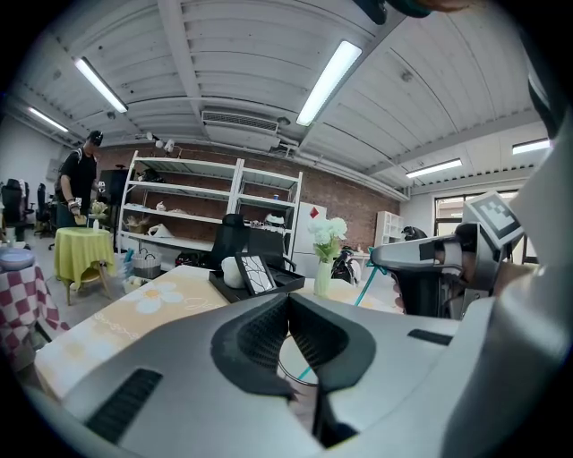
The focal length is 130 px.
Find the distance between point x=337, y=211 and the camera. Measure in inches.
around 120.4 in
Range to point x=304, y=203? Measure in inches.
around 85.9 in
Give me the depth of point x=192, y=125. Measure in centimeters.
around 201.9 cm
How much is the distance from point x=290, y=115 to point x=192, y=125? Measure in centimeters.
around 201.9 cm
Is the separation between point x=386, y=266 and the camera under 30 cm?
yep
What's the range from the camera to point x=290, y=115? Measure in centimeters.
around 182.2 cm
